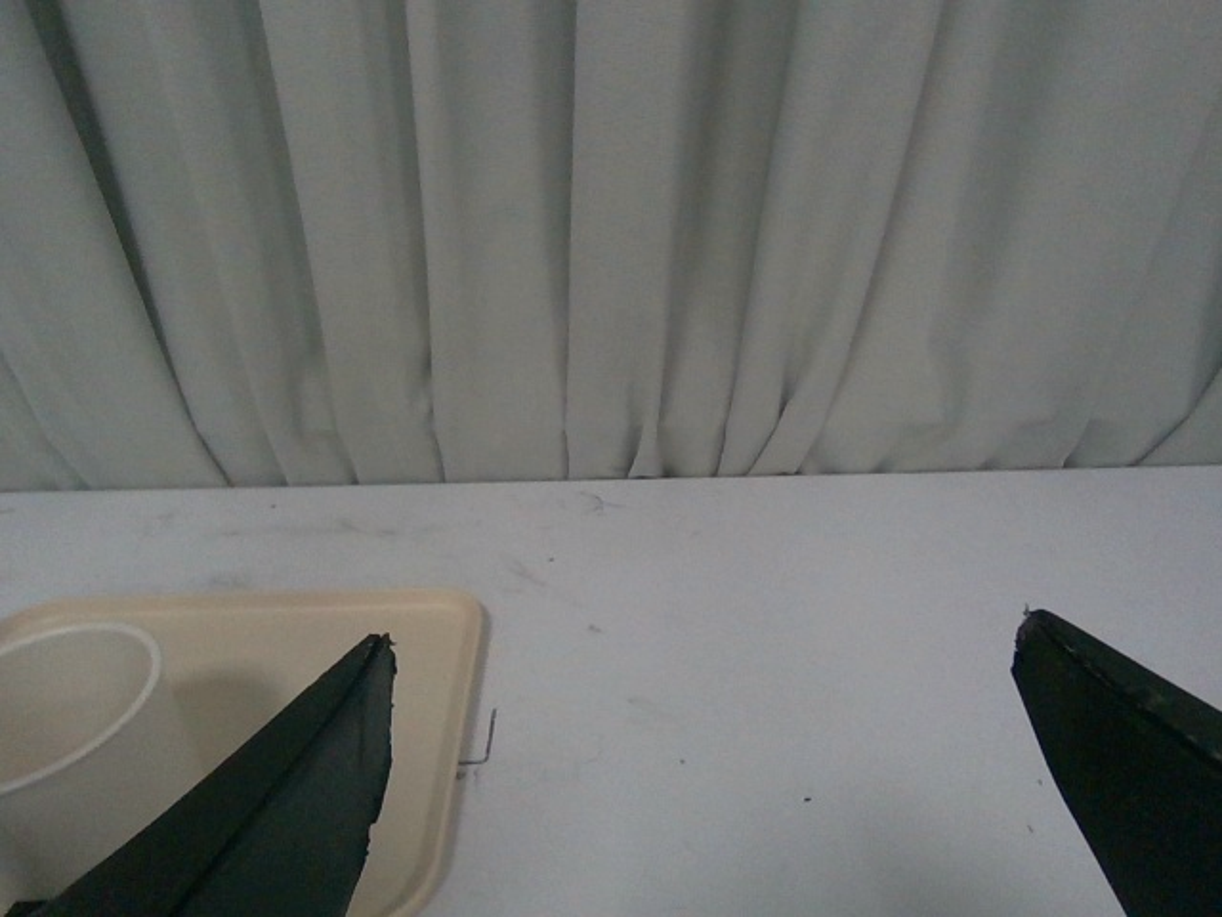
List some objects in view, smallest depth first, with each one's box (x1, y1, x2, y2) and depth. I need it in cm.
beige tray: [0, 590, 483, 917]; 46.0 cm
gray curtain: [0, 0, 1222, 489]; 49.6 cm

